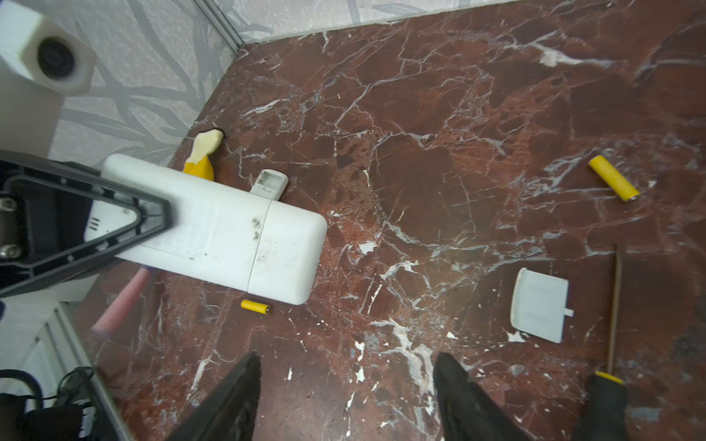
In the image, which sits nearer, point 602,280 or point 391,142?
point 602,280

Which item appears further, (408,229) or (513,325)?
(408,229)

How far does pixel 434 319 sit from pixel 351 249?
115mm

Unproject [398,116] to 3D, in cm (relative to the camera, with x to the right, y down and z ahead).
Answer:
(7.6, -13.9, 34.8)

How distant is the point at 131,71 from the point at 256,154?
0.38 m

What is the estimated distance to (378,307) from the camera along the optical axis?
263 mm

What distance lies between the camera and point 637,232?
20.2 cm

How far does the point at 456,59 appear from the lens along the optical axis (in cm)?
34.3

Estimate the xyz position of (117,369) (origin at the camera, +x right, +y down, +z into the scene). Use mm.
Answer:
(-360, 220, 395)

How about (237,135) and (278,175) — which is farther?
(237,135)

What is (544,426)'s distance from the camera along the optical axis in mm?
184

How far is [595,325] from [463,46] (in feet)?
1.12

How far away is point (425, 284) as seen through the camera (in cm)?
25.3

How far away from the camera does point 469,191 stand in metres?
0.27

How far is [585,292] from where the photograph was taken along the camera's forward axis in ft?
0.66

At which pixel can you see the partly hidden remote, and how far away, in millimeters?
(270, 185), 384 millimeters

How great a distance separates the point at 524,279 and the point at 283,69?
54.5cm

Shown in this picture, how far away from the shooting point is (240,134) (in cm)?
49.9
